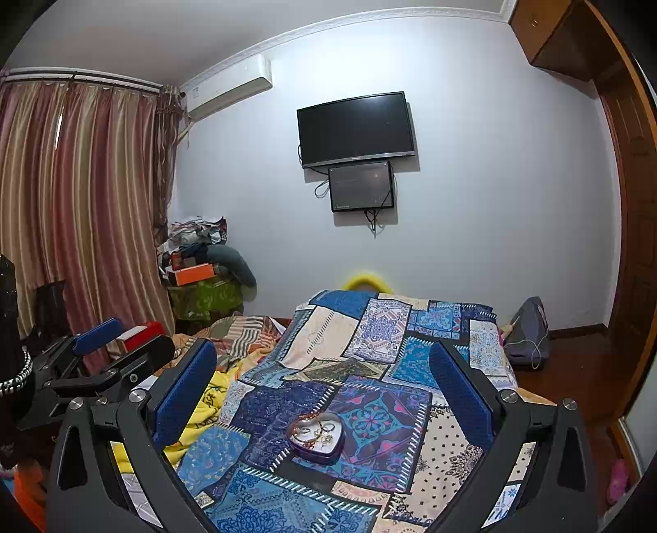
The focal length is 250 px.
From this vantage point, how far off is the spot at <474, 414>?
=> Roughly 0.06 meters.
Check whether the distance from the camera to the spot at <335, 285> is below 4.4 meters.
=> Yes.
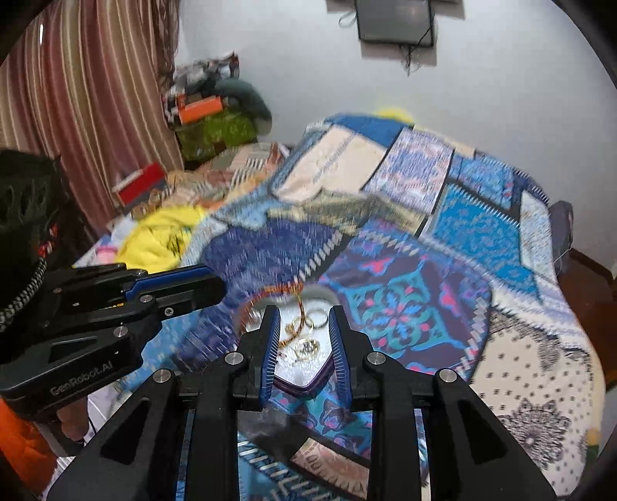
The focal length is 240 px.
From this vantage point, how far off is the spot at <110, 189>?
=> Roughly 1.25 meters.
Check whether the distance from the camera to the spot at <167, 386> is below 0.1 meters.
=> Yes.
